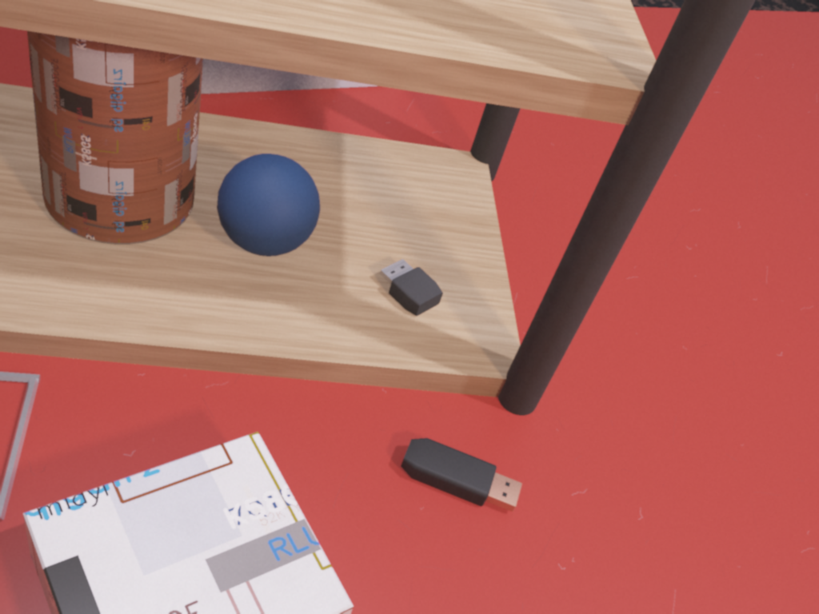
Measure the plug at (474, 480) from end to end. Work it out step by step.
Real size ≈ 4.8 cm
Edge pixels: (405, 452), (517, 497)
Apparent size = √((517 - 405)² + (497 - 452)²) = 121 px
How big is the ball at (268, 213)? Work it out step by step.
Real size ≈ 4.4 cm
Edge pixels: (268, 153), (268, 256)
Apparent size = 256 - 153 = 103 px
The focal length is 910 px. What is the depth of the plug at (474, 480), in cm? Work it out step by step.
Depth = focal length · real size / apparent size = 910 · 4.8 / 121 = 36.1 cm
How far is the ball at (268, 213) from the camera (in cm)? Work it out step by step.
Depth = focal length · real size / apparent size = 910 · 4.4 / 103 = 38.9 cm
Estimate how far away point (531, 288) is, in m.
0.461
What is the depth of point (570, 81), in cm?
28.6
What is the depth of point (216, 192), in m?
0.438
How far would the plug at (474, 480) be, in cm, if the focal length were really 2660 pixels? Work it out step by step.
Depth = focal length · real size / apparent size = 2660 · 4.8 / 121 = 105.5 cm
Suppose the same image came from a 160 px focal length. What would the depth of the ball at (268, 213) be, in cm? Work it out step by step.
Depth = focal length · real size / apparent size = 160 · 4.4 / 103 = 6.8 cm
